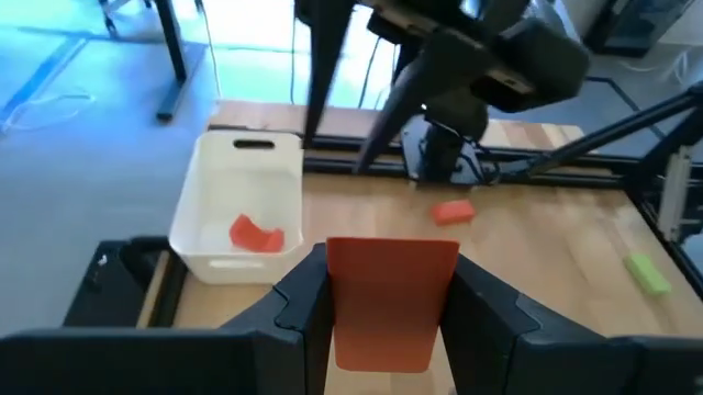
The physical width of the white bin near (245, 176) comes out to 5.8 in.
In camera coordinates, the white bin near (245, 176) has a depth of 20.7 in.
